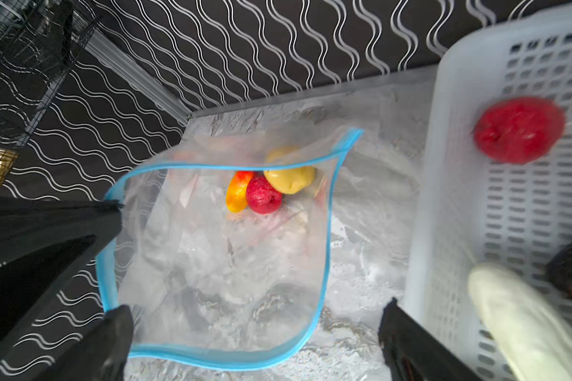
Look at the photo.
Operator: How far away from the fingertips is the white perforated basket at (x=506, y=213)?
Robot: ~29.0 centimeters
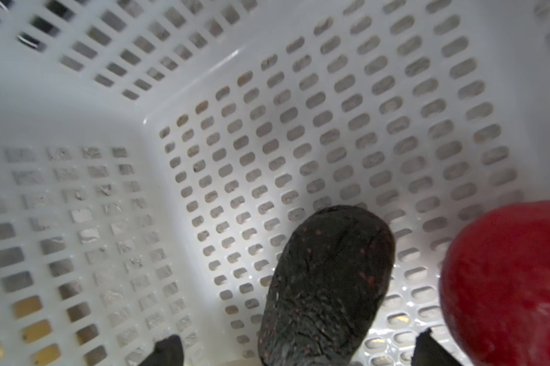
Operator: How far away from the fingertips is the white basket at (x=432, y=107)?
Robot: ~11.4 centimeters
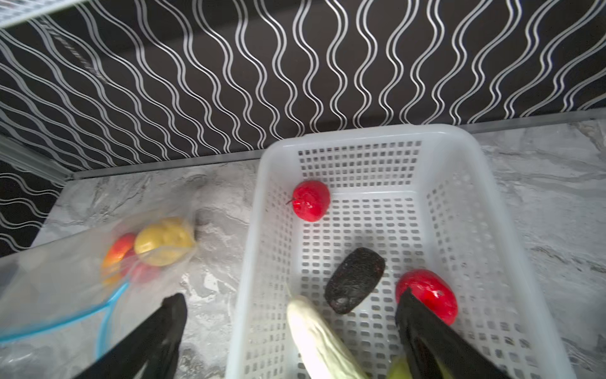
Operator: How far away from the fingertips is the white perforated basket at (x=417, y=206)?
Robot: ~29.6 centimeters
